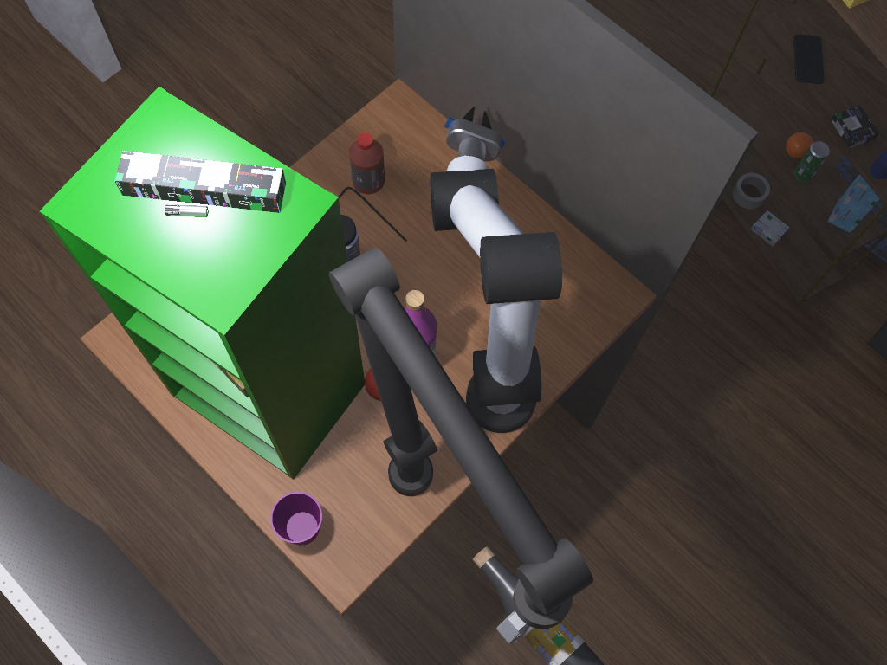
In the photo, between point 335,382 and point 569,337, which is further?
point 569,337

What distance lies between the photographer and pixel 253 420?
1657 millimetres

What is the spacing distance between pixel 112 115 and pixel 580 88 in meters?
1.99

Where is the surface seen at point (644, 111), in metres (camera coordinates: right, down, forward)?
(0.320, -0.353, 1.581)

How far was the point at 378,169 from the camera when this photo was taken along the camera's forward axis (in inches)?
77.45

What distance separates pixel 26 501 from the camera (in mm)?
1875

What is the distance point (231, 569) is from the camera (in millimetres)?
2637

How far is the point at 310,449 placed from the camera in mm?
1796

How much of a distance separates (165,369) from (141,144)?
0.54 metres

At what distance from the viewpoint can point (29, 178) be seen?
306.7 centimetres

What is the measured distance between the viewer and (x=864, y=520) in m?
2.73

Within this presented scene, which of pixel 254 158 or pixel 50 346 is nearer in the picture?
pixel 254 158

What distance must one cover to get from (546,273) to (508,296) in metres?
0.07

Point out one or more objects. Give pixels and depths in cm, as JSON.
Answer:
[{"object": "bottle", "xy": [366, 164], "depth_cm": 193.8}, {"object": "cup", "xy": [296, 518], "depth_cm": 177.9}]

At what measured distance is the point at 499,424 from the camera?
182.2 cm

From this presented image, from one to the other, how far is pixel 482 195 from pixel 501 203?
1.354 ft

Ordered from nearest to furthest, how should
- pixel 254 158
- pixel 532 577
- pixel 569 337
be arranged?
pixel 532 577 → pixel 254 158 → pixel 569 337

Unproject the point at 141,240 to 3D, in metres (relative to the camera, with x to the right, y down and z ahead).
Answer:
(-0.365, -0.112, 1.200)
